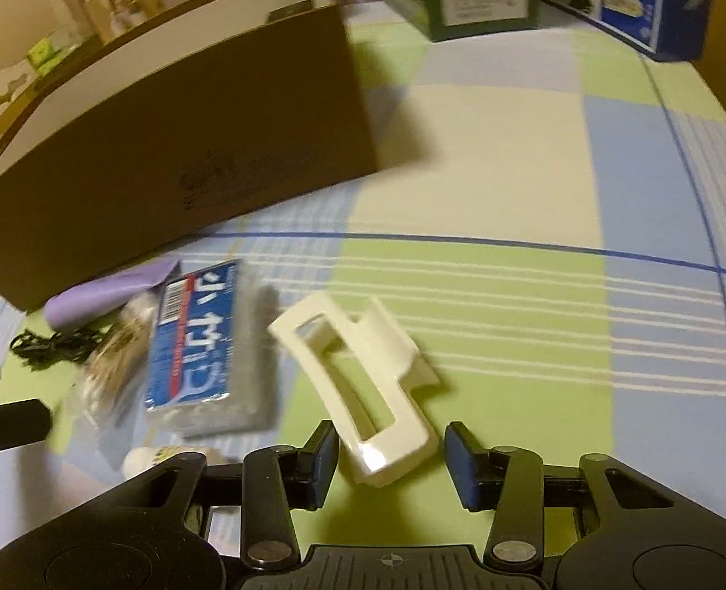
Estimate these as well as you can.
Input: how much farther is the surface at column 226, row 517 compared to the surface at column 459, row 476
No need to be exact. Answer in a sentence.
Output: The range offset of the surface at column 226, row 517 beyond the surface at column 459, row 476 is 51 mm.
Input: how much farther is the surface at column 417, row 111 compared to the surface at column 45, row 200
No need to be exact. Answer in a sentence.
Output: The range offset of the surface at column 417, row 111 beyond the surface at column 45, row 200 is 85 mm.
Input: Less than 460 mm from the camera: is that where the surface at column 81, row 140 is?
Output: yes
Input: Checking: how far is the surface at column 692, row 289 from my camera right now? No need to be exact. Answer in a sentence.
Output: The distance between the lens and the surface at column 692, row 289 is 171 mm.
